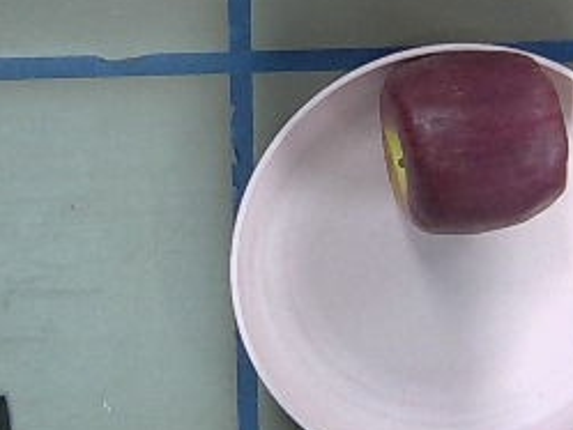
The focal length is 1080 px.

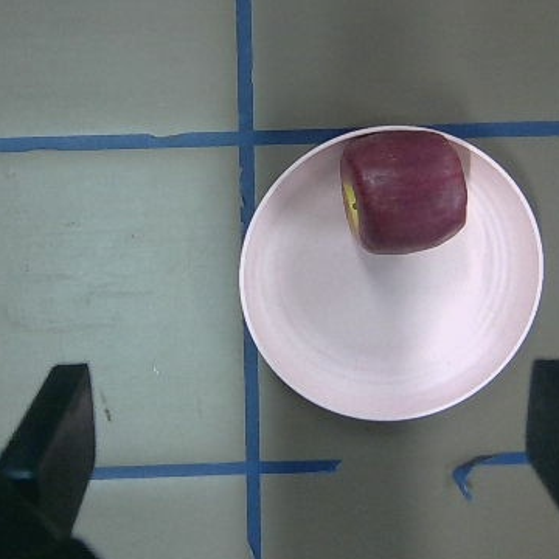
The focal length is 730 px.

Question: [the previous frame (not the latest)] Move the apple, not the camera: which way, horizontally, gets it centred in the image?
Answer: left

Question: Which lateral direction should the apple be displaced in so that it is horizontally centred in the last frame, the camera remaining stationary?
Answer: left

